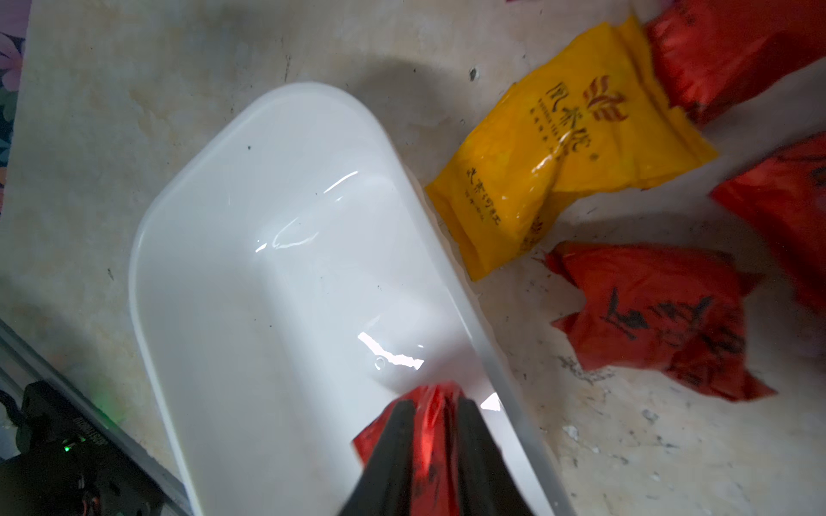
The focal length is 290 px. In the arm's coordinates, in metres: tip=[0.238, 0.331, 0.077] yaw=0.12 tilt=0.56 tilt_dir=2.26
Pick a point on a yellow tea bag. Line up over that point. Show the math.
Yellow tea bag: pixel (583, 131)
Going straight down, the gripper lands at: (458, 354)
Error right in the picture ≈ 0.052 m
Error up in the picture ≈ 0.091 m
Picture right, in the arm's axes = (cos(yaw), sin(yaw)) = (cos(0.12), sin(0.12)) = (0.993, 0.120)
Picture up, in the arm's axes = (-sin(yaw), cos(yaw)) = (-0.120, 0.993)
Move = error right × picture right + error up × picture up = 0.052 × (0.993, 0.120) + 0.091 × (-0.120, 0.993) = (0.041, 0.097) m
Goal = tip + move = (0.238, 0.331) + (0.041, 0.097) = (0.279, 0.428) m
Length of the move = √(0.041² + 0.097²) = 0.105 m
Lined up before the move (within 0.02 m)? 0.105 ≥ 0.02, so no
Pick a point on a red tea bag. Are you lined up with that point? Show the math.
Red tea bag: pixel (661, 316)
Going straight down, the gripper lands at: (458, 354)
Error right in the picture ≈ 0.074 m
Error up in the picture ≈ 0.032 m
Picture right, in the arm's axes = (cos(yaw), sin(yaw)) = (cos(0.12), sin(0.12)) = (0.993, 0.120)
Picture up, in the arm's axes = (-sin(yaw), cos(yaw)) = (-0.120, 0.993)
Move = error right × picture right + error up × picture up = 0.074 × (0.993, 0.120) + 0.032 × (-0.120, 0.993) = (0.070, 0.041) m
Goal = tip + move = (0.238, 0.331) + (0.070, 0.041) = (0.308, 0.372) m
Length of the move = √(0.070² + 0.041²) = 0.081 m
Lined up (within 0.02 m)? 0.081 ≥ 0.02, so no
